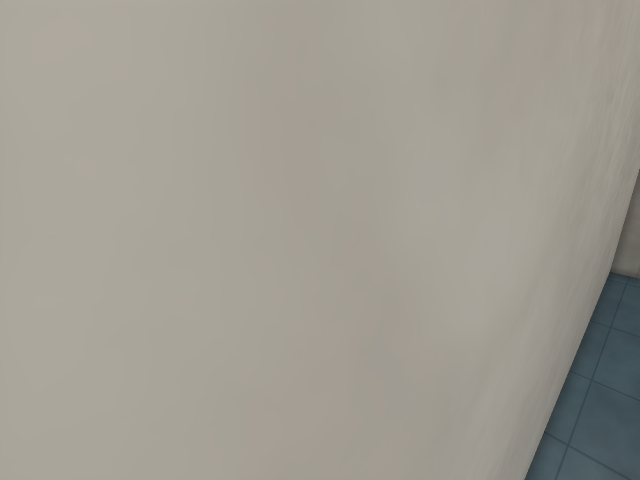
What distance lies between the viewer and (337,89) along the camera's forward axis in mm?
119

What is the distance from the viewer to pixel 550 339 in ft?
2.298

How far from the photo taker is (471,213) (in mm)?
233

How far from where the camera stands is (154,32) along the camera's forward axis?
0.076m

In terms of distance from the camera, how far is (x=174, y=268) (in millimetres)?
93

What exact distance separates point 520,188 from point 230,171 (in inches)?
11.50

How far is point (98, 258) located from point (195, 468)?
86 millimetres

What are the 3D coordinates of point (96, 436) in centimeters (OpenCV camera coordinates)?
(-6.2, 5.4, 8.9)

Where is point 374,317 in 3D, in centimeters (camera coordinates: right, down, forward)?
(2.9, 4.2, 17.6)

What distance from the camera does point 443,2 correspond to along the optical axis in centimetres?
15.0

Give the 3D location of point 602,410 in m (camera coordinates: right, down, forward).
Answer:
(1.050, 0.633, 1.206)

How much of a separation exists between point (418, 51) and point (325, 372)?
15.5 cm

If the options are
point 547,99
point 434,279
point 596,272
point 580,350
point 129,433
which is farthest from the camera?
point 580,350

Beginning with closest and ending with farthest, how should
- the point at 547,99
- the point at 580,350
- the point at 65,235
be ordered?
the point at 65,235
the point at 547,99
the point at 580,350

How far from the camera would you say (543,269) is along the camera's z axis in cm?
46.3

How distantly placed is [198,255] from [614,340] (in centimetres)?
187.6

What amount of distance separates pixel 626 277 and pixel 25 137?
2207 mm

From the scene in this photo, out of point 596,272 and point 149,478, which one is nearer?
point 149,478

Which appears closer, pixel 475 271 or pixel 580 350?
pixel 475 271

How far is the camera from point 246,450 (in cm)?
13.2

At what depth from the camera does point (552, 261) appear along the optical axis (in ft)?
1.627

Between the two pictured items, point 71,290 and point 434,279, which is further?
point 434,279

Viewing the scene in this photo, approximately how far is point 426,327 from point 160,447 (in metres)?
0.176
